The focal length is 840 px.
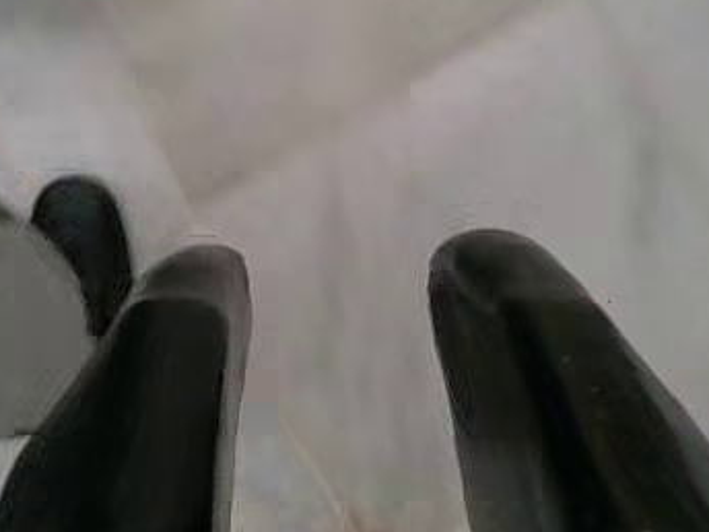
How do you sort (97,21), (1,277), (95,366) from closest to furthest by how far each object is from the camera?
(95,366)
(1,277)
(97,21)

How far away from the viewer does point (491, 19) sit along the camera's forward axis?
612mm

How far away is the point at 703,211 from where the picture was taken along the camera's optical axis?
0.643 metres

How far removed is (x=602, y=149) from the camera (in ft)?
2.070

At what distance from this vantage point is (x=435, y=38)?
611 mm

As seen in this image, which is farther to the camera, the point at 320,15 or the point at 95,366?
the point at 320,15

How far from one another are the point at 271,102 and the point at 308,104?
2.8 centimetres

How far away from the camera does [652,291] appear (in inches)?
25.34

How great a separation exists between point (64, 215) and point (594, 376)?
54.6 centimetres

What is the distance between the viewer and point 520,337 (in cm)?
7.5

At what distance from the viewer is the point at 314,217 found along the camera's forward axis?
61.4 centimetres

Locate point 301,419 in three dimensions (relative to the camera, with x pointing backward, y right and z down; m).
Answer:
(-0.627, -0.041, 0.113)

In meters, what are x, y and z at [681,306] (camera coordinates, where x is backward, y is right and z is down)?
(-0.646, 0.242, 0.028)

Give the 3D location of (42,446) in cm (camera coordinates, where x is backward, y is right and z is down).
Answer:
(-6.7, -2.6, 1.5)

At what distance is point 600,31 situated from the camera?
2.035 ft

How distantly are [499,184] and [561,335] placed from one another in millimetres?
566

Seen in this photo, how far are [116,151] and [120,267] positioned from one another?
8.5cm

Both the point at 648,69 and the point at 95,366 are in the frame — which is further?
the point at 648,69

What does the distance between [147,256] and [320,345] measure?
0.474 feet

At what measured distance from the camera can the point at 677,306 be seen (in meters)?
0.646

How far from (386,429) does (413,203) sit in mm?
170

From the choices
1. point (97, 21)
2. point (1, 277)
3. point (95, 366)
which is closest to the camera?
point (95, 366)
